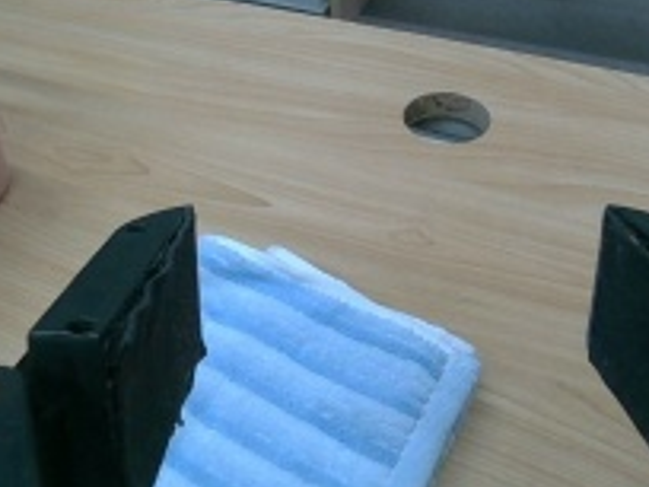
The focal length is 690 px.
the spot at (485, 97) distance to camera - 0.400 m.
distance camera to the spot at (268, 195) - 0.346 m.
how much farther the spot at (233, 148) is than the spot at (618, 466) - 0.133 m.
the spot at (472, 183) to the spot at (268, 195) straight line - 0.103 m.
real distance the spot at (446, 265) to the spot at (485, 97) - 0.138 m.
measured depth of the spot at (472, 183) - 0.347 m.
camera depth of the spot at (446, 265) - 0.309 m.
